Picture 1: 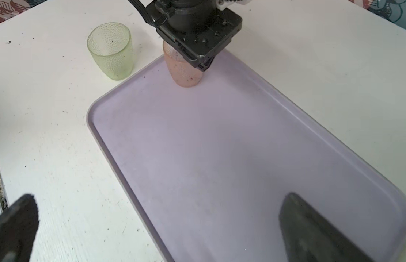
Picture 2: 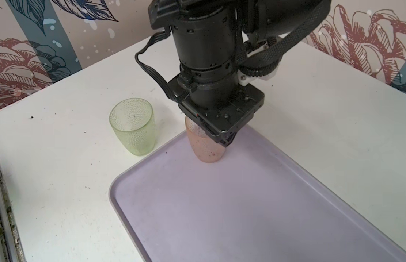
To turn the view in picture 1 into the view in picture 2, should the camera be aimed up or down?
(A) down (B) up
B
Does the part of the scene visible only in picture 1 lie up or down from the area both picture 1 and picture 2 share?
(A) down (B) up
A
